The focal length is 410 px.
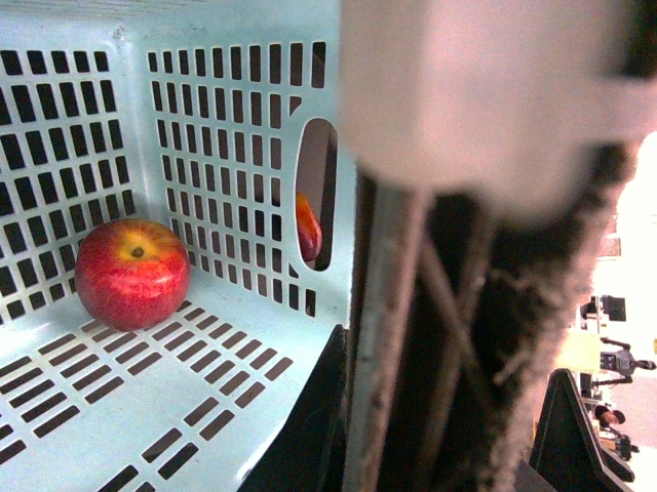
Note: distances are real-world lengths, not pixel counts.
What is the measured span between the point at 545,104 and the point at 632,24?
0.47 inches

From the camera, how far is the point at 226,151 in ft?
0.88

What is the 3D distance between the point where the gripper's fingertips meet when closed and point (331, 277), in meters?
0.16

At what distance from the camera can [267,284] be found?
0.30m

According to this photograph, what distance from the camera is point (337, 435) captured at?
0.07 metres

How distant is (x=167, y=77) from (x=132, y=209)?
0.11 metres

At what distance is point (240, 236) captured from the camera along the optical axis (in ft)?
0.96

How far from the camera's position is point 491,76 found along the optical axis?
0.159ft

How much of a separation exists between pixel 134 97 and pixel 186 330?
16.9cm

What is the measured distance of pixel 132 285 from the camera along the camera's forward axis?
27.3 centimetres

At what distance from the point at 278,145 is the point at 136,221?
0.419 ft

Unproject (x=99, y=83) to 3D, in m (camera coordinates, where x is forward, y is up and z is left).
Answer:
(0.273, 0.113, 0.154)

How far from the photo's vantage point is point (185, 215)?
31.2cm

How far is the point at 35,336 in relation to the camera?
0.28 metres

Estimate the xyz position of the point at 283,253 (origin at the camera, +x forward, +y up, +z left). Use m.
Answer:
(0.279, -0.001, 0.030)

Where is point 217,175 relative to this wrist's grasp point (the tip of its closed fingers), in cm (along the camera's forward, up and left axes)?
(18.0, 7.4, 8.5)

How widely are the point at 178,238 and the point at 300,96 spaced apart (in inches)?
6.09

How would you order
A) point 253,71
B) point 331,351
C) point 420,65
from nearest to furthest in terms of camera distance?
point 420,65, point 331,351, point 253,71

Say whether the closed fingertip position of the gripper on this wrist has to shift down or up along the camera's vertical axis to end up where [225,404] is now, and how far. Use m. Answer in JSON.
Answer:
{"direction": "down", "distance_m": 0.075}

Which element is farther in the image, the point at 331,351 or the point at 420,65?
the point at 331,351

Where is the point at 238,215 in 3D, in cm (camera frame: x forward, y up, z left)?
(28.6, 2.5, 6.2)

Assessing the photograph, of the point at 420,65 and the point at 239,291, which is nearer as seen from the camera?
the point at 420,65

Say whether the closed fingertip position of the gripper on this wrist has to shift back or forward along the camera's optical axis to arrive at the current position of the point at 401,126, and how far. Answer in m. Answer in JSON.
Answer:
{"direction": "back", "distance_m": 0.052}

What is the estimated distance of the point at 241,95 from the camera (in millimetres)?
248

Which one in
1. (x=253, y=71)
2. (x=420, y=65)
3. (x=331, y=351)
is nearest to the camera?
(x=420, y=65)

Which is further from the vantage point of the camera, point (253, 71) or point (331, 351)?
point (253, 71)

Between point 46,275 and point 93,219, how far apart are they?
4.9cm
